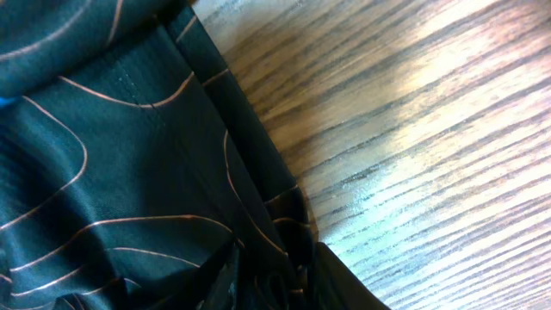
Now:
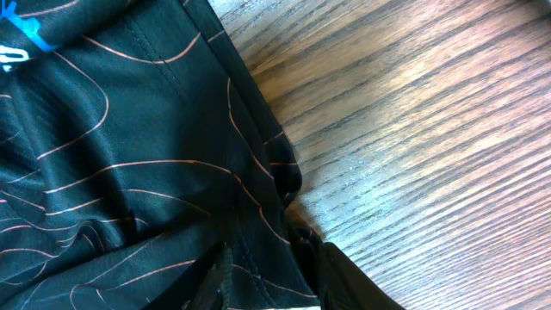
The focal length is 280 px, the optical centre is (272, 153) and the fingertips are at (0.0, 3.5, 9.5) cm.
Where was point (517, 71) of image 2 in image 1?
out of view
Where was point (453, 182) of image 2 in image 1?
[493, 234]
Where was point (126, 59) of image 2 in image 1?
[109, 102]
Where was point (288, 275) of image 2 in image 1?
out of view
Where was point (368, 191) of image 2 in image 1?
[394, 245]
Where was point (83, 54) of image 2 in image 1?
[57, 96]
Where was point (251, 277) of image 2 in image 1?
out of view
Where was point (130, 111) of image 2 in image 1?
[113, 162]
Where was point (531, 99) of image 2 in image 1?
out of view
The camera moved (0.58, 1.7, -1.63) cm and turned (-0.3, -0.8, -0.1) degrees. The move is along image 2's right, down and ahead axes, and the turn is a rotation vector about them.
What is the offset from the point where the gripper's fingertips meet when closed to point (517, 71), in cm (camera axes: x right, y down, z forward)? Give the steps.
Match in image 1: out of view, so can't triangulate
Estimated depth ≈ 9.8 cm
Right of the camera = (x - centre x) × depth / focal length = (517 - 272) × 9.8 / 280 = 8.6 cm
Down from the camera = (y - centre y) × depth / focal length = (71 - 153) × 9.8 / 280 = -2.9 cm
From the fingertips = (right, down, depth) - fingertips = (8.6, -2.9, 9.8) - (0.0, 3.5, 9.5) = (8.6, -6.4, 0.3) cm
Between the fingers? no
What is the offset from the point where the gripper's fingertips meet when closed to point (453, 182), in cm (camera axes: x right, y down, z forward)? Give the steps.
Match in image 1: (493, 234)
Lens distortion: small
Without the rotation = (493, 234) rotated by (0.3, 0.8, 0.1) degrees = (499, 234)
Parallax in y = 234 - 182 = 52 px
Pixels from centre = 234 - 153 = 81 px
Depth = (focal length × move down - pixels from centre × move ahead) / parallax = (280 × 1.7 - 81 × (-1.63)) / 52 = (476 - (-132.03)) / 52 = 608.03 / 52 = 11.7 cm
Right of the camera = (x - centre x) × depth / focal length = (453 - 272) × 11.7 / 280 = 7.6 cm
Down from the camera = (y - centre y) × depth / focal length = (182 - 153) × 11.7 / 280 = 1.2 cm
From the fingertips = (right, down, depth) - fingertips = (7.6, 1.2, 11.7) - (0.0, 3.5, 9.5) = (7.6, -2.3, 2.2) cm
Between the fingers? no
